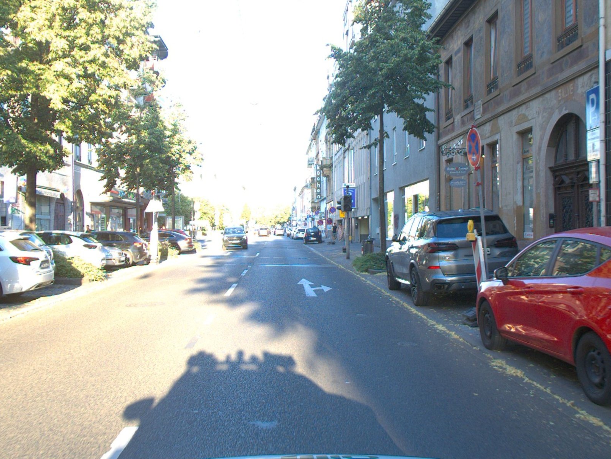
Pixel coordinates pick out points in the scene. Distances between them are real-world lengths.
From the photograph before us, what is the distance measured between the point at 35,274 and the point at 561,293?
35.8 feet

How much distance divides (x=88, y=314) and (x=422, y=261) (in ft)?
20.8

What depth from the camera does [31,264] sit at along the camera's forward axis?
1312cm

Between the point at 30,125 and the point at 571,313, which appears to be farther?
the point at 30,125

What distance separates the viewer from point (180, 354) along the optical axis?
292 inches

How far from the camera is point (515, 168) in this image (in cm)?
1789

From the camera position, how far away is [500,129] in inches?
746

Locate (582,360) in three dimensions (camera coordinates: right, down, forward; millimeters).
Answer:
(2583, 1159, 5796)

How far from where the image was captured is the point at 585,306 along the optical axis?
5.63m

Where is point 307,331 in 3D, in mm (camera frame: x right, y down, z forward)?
(22, 1426, 9112)

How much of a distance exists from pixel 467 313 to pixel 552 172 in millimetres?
7534

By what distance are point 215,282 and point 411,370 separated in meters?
11.0

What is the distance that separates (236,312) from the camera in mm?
11006

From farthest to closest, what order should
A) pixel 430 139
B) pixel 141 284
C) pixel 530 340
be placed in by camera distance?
pixel 430 139
pixel 141 284
pixel 530 340

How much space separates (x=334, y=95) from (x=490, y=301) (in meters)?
14.8

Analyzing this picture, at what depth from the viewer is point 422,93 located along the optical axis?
23035 mm

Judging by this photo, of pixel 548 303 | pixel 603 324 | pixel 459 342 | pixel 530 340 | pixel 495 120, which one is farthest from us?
pixel 495 120

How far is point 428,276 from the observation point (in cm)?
1155

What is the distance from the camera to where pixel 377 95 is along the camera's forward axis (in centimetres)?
1928

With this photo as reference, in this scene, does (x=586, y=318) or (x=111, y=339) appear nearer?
(x=586, y=318)

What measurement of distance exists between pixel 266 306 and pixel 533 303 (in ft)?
20.2

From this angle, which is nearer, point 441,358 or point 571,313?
point 571,313

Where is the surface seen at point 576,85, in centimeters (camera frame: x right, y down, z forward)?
(624, -317, 1430)
